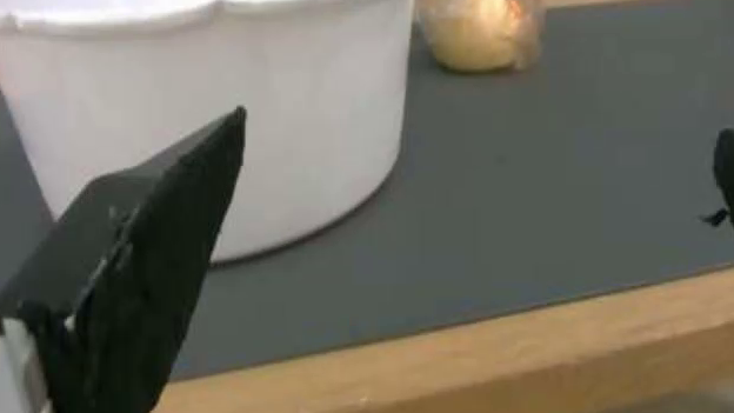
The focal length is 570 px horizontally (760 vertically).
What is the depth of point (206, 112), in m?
0.233
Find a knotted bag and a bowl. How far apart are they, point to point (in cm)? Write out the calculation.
Knotted bag: at (481, 22), depth: about 43.3 cm
Bowl: at (209, 68), depth: about 22.6 cm
Difference across the image: about 13.3 cm
Depth difference = 43.3 - 22.6 = 20.7 cm
Total distance = sqrt(difference across the image^2 + depth difference^2) = sqrt(13.3^2 + 20.7^2) = 24.6 cm
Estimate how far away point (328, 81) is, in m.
0.256
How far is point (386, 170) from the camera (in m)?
0.318
